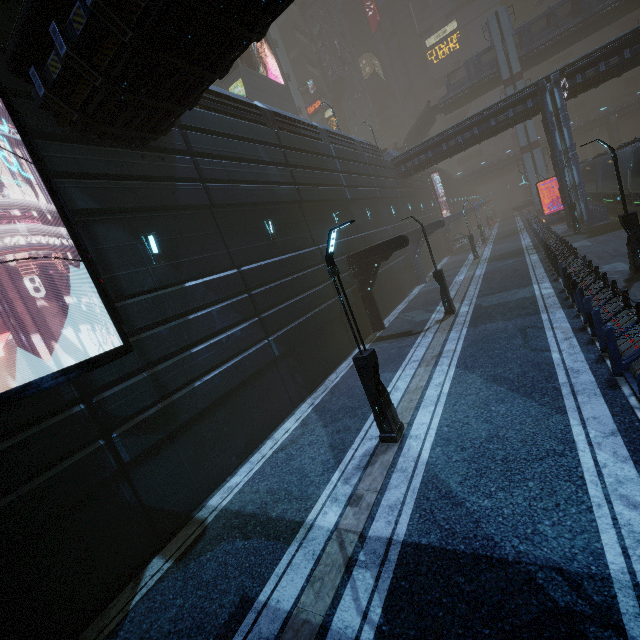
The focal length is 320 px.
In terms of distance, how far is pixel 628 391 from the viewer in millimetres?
6992

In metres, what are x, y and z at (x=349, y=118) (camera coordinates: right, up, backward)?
(6.98, 47.66, -75.69)

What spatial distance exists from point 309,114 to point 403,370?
6539 centimetres

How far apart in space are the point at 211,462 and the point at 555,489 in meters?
8.33

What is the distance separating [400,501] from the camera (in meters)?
6.47

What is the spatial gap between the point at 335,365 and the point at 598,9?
183 feet

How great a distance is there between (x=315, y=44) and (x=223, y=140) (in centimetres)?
7987

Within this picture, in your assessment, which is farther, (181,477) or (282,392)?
(282,392)

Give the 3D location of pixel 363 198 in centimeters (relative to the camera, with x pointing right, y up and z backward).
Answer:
(316, 883, -2327)

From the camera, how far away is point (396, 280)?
25.7 meters

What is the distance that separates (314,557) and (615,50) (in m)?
35.3

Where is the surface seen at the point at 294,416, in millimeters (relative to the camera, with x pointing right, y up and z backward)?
(-976, -3692, -12242)

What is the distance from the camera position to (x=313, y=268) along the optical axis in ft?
52.0

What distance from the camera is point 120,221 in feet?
28.9

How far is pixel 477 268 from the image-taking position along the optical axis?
2711cm

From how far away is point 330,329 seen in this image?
16.2 meters

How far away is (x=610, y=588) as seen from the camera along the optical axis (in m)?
3.97

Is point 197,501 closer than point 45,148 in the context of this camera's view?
No

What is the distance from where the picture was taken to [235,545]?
699 cm

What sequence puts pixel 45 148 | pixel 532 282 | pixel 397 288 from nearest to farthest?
pixel 45 148 < pixel 532 282 < pixel 397 288

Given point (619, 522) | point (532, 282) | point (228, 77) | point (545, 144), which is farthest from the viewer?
point (545, 144)

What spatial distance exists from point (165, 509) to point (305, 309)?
8890mm

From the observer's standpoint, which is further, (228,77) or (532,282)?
(228,77)
